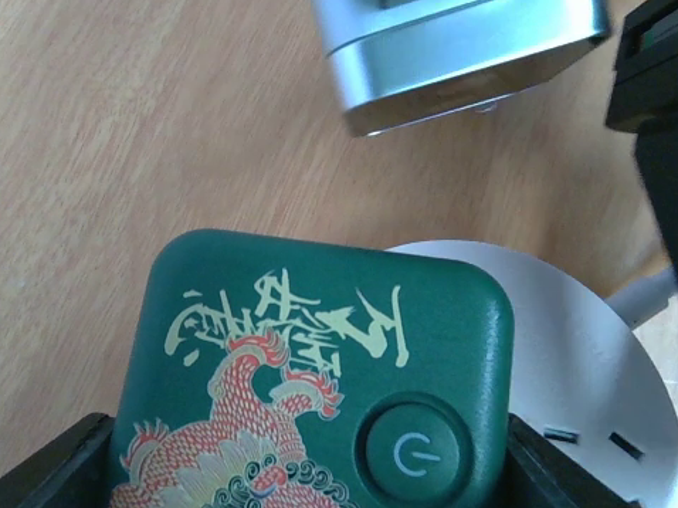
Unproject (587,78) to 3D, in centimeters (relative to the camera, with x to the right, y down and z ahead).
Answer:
(8.3, -5.9, 19.2)

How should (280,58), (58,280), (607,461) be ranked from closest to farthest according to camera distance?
(607,461) < (58,280) < (280,58)

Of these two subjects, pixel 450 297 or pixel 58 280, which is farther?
pixel 58 280

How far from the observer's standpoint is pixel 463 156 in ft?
0.604

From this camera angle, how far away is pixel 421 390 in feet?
0.259

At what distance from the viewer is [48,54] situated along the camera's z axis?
198 millimetres

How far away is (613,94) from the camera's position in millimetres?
126

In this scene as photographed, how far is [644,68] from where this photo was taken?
0.113m

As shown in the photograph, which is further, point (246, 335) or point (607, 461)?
point (607, 461)

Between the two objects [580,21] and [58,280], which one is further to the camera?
[58,280]

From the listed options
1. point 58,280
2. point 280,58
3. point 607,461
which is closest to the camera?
point 607,461

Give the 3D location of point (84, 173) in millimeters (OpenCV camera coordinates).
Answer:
(-88, -28, 184)

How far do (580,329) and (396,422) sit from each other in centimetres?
7.8

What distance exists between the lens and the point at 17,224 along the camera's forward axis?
0.179 m

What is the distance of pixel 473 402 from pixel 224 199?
0.122 meters

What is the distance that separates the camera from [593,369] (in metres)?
0.135

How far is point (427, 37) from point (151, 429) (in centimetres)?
6.7

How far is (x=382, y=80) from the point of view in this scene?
7.6 cm

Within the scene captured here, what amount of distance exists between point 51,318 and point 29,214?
0.038 metres

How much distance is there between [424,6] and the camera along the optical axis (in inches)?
2.89

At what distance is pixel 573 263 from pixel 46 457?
0.152 meters

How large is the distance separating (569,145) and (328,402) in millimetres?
142

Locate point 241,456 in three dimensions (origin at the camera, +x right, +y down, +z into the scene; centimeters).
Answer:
(-1.4, 2.8, 7.7)
